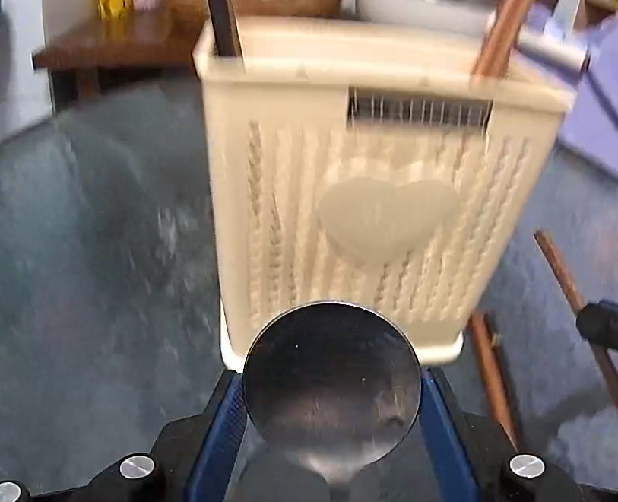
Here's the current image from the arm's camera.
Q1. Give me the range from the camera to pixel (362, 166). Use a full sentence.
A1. Measured from the camera, pixel (362, 166) is 16.4cm away.

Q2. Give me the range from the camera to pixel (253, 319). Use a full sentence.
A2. Measured from the camera, pixel (253, 319) is 21.2cm away.

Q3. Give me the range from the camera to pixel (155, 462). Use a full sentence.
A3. Measured from the camera, pixel (155, 462) is 7.8cm away.

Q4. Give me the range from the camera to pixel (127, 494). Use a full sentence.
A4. Measured from the camera, pixel (127, 494) is 6.9cm away.

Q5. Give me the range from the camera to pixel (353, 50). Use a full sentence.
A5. Measured from the camera, pixel (353, 50) is 20.1cm away.

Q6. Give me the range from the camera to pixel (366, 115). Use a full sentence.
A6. Measured from the camera, pixel (366, 115) is 15.1cm away.

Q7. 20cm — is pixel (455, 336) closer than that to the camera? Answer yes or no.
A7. no

